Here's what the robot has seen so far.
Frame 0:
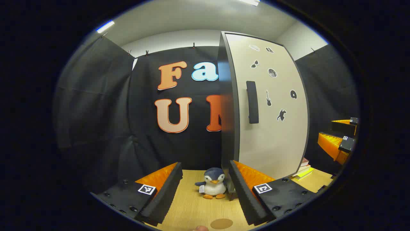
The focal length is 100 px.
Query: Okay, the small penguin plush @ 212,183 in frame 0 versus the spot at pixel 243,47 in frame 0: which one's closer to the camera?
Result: The spot at pixel 243,47 in frame 0
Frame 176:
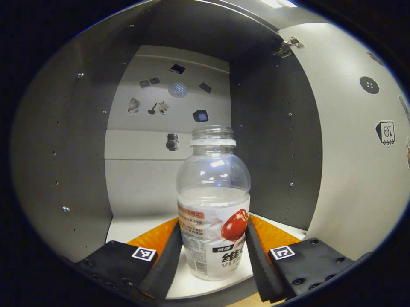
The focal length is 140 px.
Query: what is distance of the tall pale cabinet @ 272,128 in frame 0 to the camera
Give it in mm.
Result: Around 297 mm
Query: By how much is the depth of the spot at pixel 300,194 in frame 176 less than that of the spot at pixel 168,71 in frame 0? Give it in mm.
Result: 628 mm
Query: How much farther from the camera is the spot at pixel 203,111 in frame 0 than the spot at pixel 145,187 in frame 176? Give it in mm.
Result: 475 mm
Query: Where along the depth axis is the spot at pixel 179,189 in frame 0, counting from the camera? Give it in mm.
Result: Around 481 mm
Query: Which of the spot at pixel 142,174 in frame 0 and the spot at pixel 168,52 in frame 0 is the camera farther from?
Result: The spot at pixel 168,52 in frame 0
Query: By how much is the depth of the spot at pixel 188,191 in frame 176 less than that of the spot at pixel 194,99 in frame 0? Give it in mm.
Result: 687 mm
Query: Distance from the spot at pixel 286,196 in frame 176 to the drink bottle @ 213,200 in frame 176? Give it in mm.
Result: Around 217 mm
